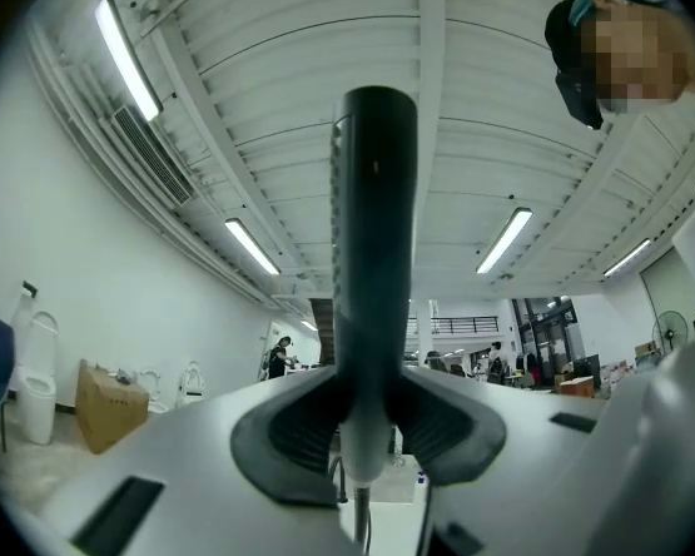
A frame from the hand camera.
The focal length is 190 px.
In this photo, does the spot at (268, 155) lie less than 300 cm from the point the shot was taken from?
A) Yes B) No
A
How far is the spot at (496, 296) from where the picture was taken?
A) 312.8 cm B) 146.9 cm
A
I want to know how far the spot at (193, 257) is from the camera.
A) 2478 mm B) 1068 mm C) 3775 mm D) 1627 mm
A
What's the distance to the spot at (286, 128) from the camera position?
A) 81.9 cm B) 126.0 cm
B
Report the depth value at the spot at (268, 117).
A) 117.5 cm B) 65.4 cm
A
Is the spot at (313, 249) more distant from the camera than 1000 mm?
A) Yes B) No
A
